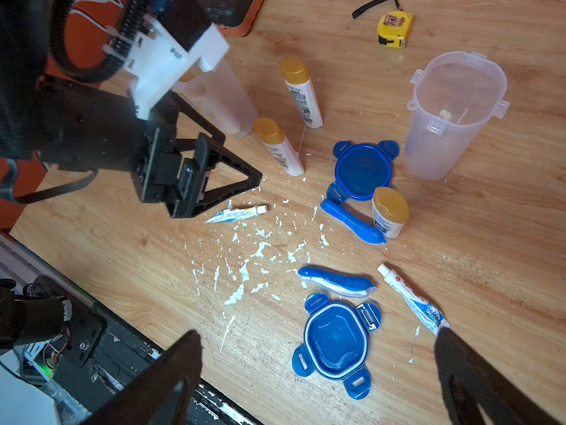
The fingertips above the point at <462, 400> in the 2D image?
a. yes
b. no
a. yes
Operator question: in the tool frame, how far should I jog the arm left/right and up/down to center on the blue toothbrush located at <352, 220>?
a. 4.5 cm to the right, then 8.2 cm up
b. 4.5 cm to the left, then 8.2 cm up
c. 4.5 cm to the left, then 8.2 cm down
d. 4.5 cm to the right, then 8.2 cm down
d. 4.5 cm to the right, then 8.2 cm down
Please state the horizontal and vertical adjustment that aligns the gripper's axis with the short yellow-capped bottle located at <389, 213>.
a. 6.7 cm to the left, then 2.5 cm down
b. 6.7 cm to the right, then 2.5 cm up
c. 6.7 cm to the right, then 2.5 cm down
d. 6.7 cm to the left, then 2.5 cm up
c. 6.7 cm to the right, then 2.5 cm down
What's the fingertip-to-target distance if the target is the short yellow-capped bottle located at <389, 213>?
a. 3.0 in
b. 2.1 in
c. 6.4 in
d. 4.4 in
c. 6.4 in
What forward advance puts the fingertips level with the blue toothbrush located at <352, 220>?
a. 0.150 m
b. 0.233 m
b. 0.233 m
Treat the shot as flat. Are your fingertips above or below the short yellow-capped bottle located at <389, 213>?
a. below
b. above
a. below
